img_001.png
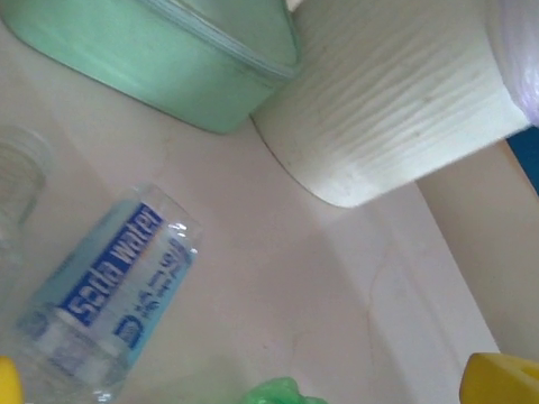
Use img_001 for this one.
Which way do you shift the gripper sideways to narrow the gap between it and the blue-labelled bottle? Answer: Left.
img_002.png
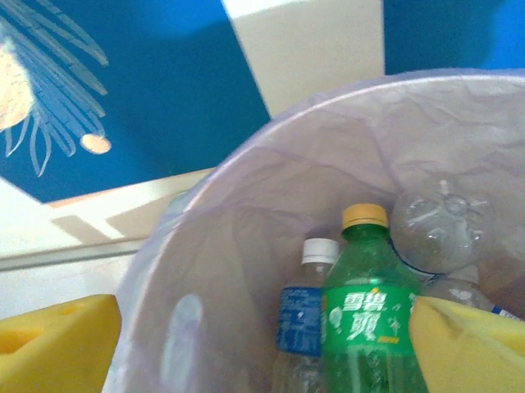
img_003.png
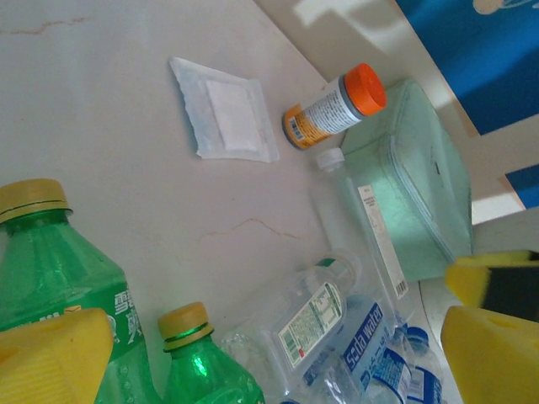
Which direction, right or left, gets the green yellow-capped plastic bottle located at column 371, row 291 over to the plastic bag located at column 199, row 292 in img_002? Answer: Left.
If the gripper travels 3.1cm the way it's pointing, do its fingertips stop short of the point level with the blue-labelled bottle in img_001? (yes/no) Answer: Yes.
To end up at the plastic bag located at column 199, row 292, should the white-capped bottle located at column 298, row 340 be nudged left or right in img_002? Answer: Left.
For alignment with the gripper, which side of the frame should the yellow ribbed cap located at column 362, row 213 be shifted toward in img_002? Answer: Left.
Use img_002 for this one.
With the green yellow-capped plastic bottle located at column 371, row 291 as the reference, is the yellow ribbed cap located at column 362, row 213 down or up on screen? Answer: Up.
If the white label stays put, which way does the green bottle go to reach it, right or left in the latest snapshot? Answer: Right.
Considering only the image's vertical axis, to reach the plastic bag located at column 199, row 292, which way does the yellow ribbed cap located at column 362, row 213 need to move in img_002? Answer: Down.
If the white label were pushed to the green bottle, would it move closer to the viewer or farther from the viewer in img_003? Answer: Closer.
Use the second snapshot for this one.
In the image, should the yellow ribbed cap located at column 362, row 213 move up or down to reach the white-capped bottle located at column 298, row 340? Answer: Down.
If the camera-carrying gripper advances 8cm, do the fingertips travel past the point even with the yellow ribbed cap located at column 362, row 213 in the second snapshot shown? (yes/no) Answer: No.
